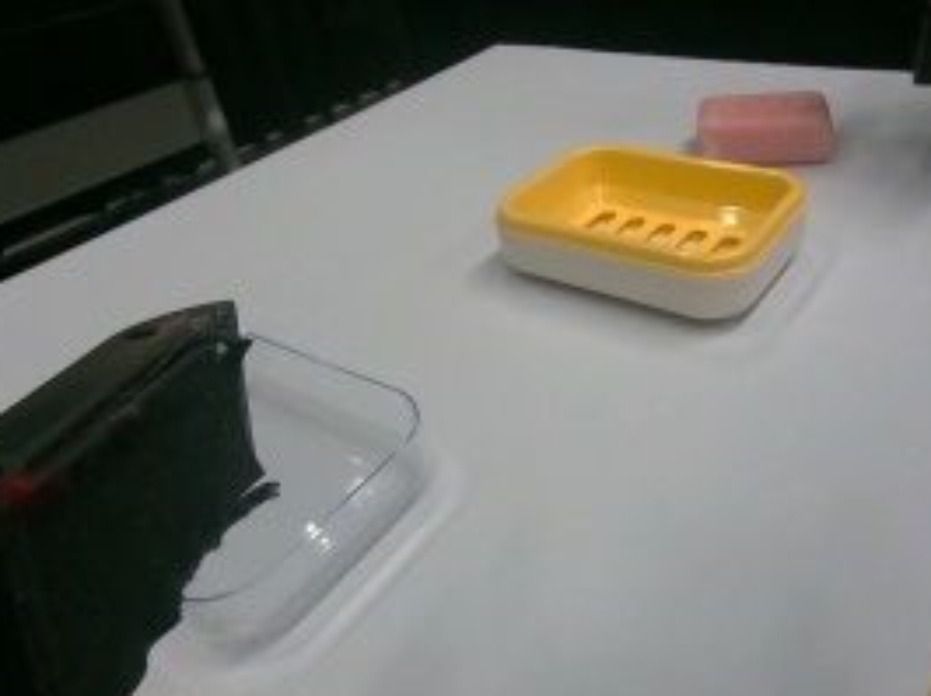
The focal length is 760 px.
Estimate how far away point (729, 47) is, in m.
1.19
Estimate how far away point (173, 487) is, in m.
0.07
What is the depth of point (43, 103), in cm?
182.6
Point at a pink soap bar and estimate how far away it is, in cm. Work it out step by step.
Position in the image: (768, 127)
Edges: (698, 127), (831, 127)
Size in the image = 831 - 698 = 133 px
Physical size ≈ 7.5 cm
Depth = focal length × physical size / size in the image = 760 × 7.5 / 133 = 42.9 cm
